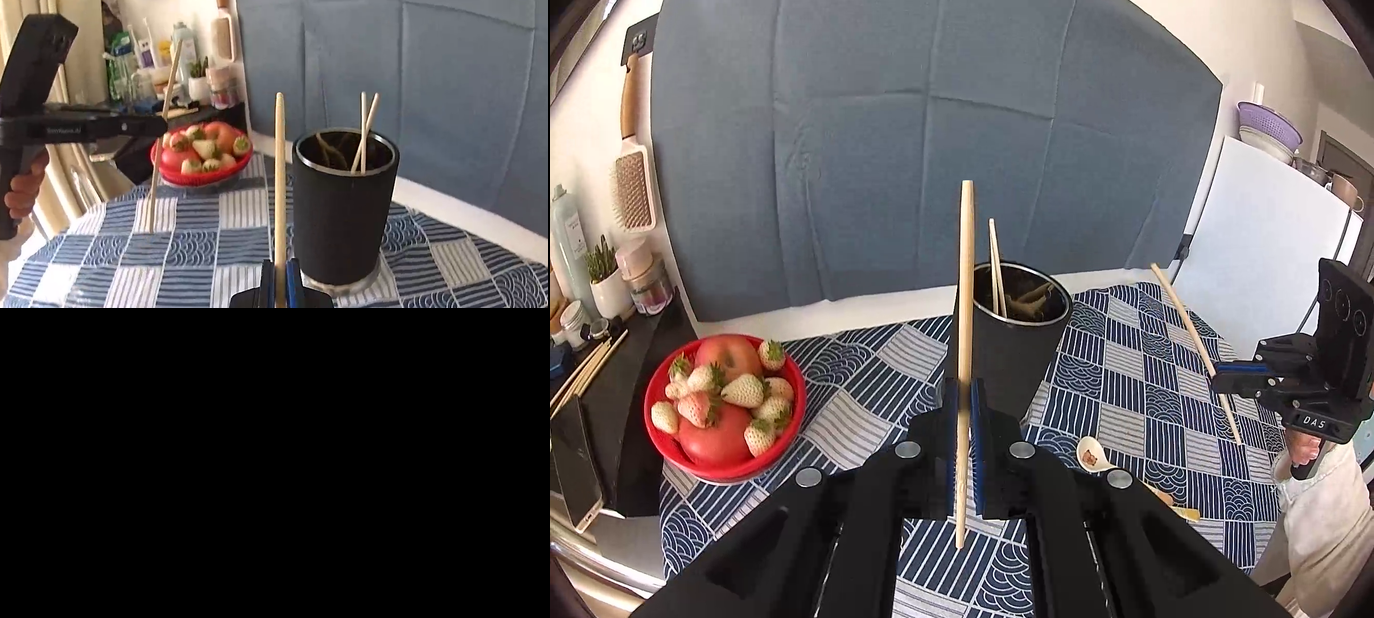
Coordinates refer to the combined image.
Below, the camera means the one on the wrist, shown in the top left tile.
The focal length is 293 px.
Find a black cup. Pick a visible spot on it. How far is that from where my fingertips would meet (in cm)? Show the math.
Where the fingertips would meet: pixel (276, 277), depth ≈ 12.9 cm
Black cup: pixel (342, 213), depth ≈ 26.3 cm
Forward = object depth - fingertip depth = 26.3 - 12.9 = 13.4 cm
Right of the fingertips ≈ 6.1 cm
Down from the fingertips ≈ -2.1 cm
Total distance = sqrt(forward^2 + right^2 + down^2) = sqrt(13.4^2 + 6.1^2 + (-2.1)^2) = 14.9 cm
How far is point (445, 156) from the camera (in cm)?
42.1
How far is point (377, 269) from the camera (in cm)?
34.5
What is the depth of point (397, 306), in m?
0.302
